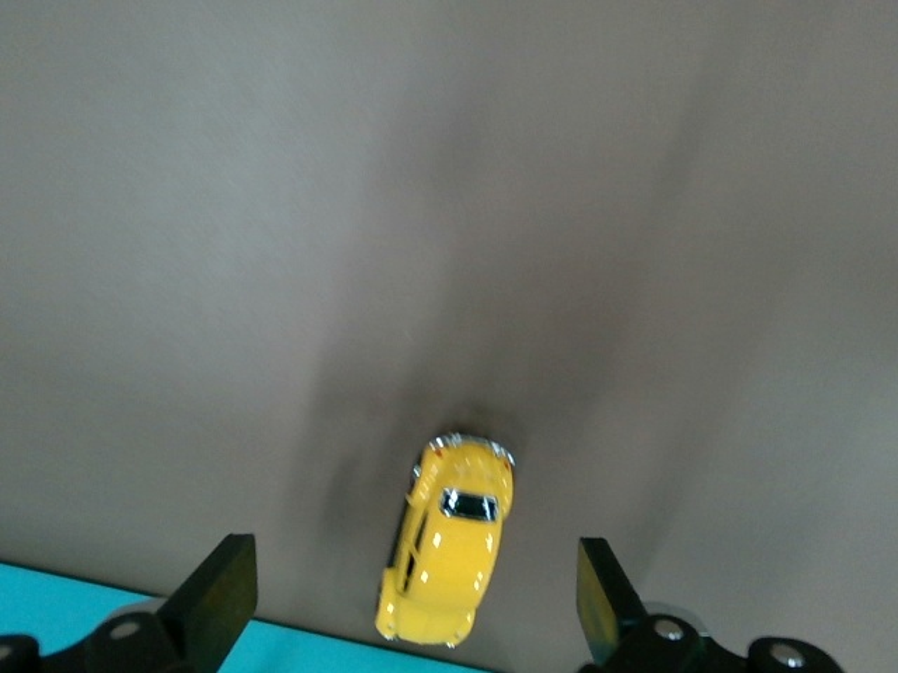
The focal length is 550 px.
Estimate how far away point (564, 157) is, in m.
0.23
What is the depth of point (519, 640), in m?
0.29
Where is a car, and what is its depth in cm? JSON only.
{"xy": [435, 581], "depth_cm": 23.0}
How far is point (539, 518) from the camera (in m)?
0.27
